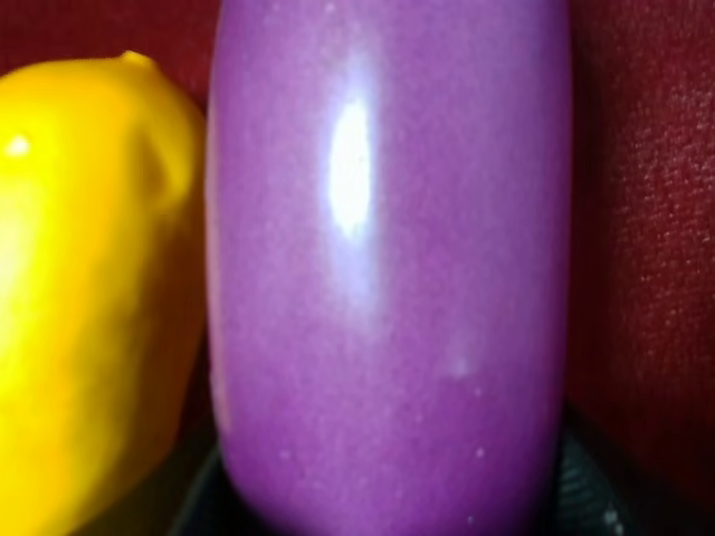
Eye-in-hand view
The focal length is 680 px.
The camera depth at point <656, 158> is 14 cm.
The straight-line distance between point <660, 165> and point <1, 508> is 14 cm.
Along the camera's viewing axis, point <76, 31> is 16 cm out.
The Euclidean distance from point <679, 319> to point <390, 452> measures 9 cm.
